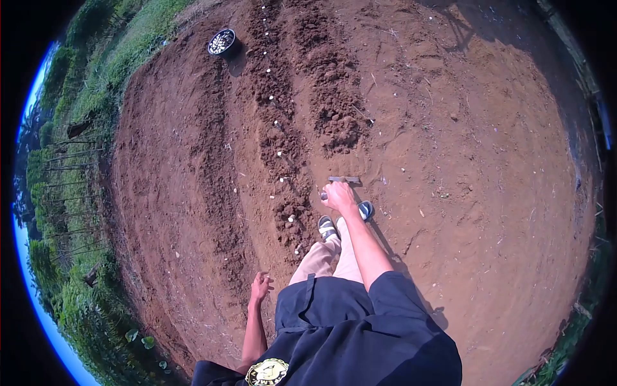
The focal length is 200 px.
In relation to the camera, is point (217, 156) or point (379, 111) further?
point (217, 156)

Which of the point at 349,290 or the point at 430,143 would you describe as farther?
the point at 430,143

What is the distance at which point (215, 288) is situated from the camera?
5.252ft

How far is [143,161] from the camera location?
1.652 metres

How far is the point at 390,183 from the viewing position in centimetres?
131.2

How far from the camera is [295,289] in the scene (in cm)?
57.4

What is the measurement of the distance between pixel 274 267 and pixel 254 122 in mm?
1188

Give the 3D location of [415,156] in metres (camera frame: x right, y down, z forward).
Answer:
(0.676, -0.259, 1.200)

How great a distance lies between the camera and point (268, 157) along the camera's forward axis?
1.365 meters

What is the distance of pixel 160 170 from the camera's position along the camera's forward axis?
5.283 ft

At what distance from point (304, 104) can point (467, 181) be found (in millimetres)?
1343

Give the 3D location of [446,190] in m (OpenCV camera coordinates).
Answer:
(0.964, -0.031, 1.225)

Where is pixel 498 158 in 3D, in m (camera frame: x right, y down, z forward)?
(1.700, -0.338, 1.226)

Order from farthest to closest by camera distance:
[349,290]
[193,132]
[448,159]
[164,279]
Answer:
[164,279] > [193,132] > [448,159] > [349,290]

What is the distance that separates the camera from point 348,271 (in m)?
0.645

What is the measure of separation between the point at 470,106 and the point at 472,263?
1399mm

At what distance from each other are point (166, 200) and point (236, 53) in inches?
65.02

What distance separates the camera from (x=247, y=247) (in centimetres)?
165.4

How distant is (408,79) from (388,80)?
19.6 centimetres

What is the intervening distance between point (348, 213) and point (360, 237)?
0.300ft

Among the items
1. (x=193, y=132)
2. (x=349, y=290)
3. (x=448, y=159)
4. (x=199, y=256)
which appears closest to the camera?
(x=349, y=290)

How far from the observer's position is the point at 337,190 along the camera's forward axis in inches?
23.26

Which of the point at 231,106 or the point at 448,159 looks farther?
the point at 231,106
